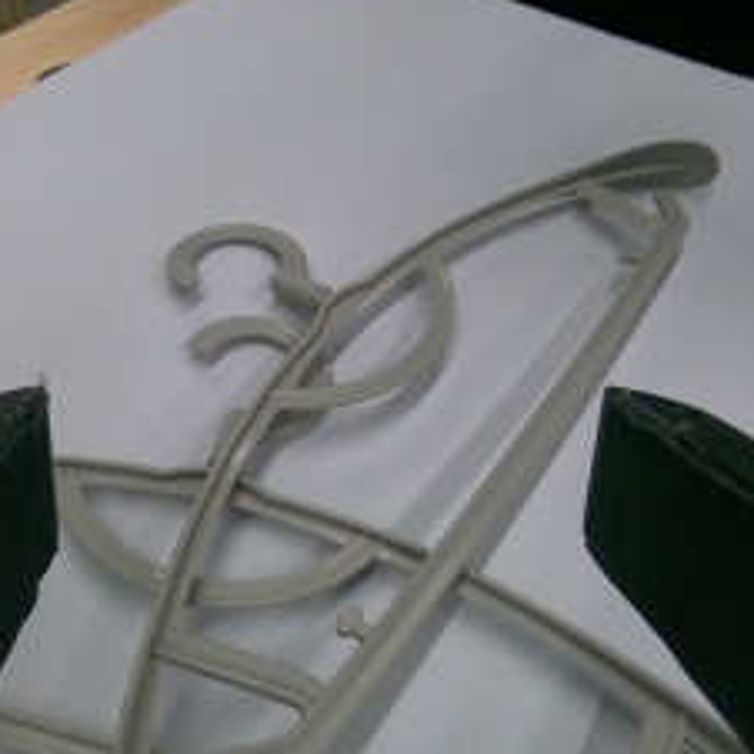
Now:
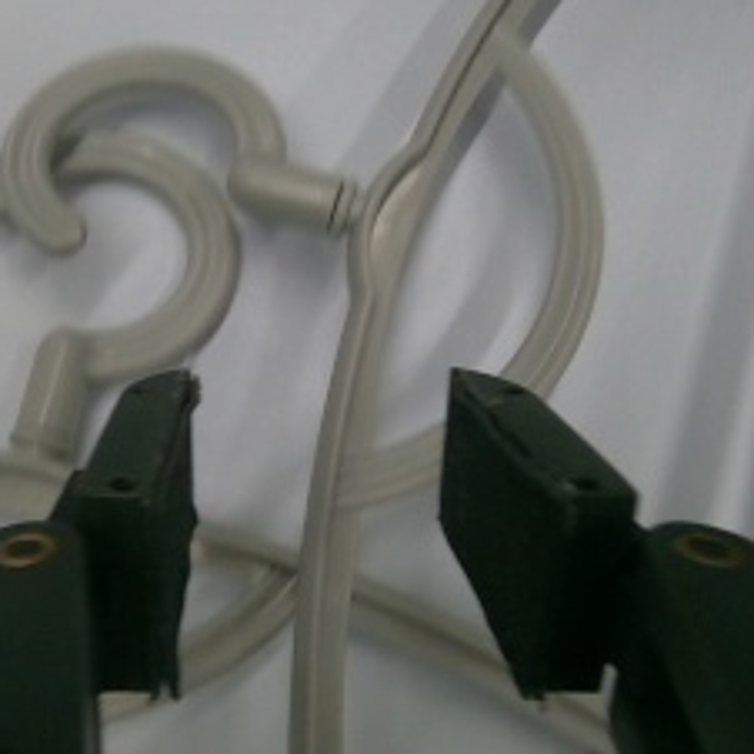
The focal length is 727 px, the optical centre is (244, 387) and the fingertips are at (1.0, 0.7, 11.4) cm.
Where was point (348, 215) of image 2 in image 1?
[320, 299]
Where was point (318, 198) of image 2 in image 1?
[307, 289]
